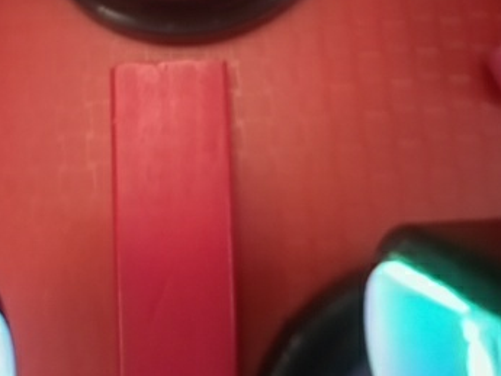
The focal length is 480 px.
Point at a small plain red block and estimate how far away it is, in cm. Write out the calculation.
Pixel: (172, 195)
Endpoints: (117, 255), (232, 252)
Size in pixels = sqrt((232 - 117)^2 + (255 - 252)^2) = 115 px
True size: about 2.7 cm
Distance = focal length * true size / size in pixels = 480 * 2.7 / 115 = 11.3 cm
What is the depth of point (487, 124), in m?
0.129
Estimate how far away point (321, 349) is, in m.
0.114
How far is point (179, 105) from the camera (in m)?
0.118
